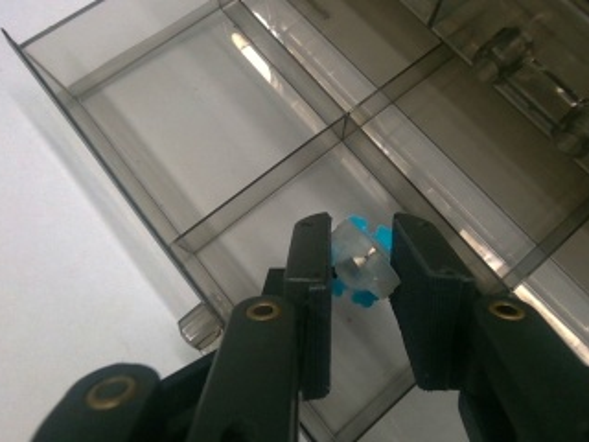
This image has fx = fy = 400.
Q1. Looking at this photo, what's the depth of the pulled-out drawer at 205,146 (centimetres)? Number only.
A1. 14.3

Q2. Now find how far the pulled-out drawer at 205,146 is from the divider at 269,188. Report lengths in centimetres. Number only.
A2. 2.8

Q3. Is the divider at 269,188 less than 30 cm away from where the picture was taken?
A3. Yes

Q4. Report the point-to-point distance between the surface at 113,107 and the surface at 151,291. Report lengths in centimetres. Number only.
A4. 6.9

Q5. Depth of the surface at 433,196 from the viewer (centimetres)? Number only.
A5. 13.8

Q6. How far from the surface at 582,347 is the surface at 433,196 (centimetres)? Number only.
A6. 6.7

